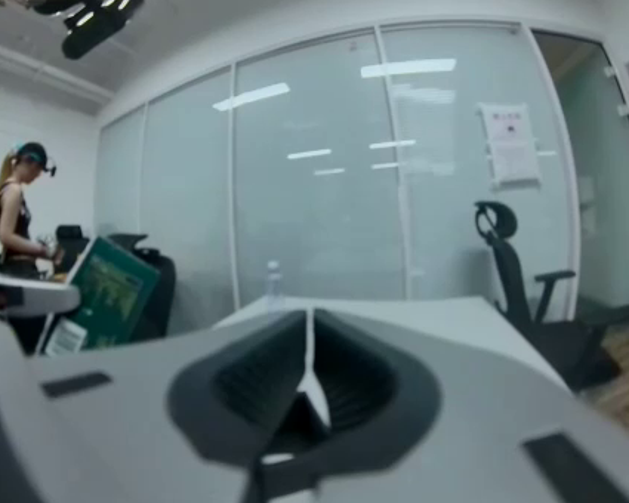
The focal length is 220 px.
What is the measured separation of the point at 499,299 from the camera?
1065 mm

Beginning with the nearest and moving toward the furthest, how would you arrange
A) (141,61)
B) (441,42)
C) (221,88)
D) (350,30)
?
1. (441,42)
2. (350,30)
3. (221,88)
4. (141,61)

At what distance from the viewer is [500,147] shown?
0.937 meters

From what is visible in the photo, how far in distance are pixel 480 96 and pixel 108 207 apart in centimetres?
348.9

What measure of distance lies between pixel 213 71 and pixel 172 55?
0.832m

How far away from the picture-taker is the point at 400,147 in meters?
1.096

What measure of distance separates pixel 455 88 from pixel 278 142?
113.9 cm

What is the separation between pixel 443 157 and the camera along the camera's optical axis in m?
1.045

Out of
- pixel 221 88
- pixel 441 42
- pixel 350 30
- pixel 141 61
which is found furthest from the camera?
pixel 141 61

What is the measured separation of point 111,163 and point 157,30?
1.747 m

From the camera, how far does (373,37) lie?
100.4 centimetres

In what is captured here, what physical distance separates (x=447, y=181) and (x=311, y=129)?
848 mm

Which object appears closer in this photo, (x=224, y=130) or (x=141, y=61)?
(x=224, y=130)

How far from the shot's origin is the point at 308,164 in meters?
1.252

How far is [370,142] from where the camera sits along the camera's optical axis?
1134mm

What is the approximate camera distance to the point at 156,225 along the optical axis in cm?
169.2

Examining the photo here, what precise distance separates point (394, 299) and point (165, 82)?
2.724 metres

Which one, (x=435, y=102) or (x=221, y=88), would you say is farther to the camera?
(x=221, y=88)

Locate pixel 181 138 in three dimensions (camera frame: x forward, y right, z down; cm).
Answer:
(151.1, -111.7, -89.9)

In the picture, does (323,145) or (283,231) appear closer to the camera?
(323,145)

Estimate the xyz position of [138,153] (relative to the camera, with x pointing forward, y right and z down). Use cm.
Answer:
(169.4, -175.2, -89.6)

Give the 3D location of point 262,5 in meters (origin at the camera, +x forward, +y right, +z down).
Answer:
(1.149, -0.443, -2.052)

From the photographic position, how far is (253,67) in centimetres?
125.4
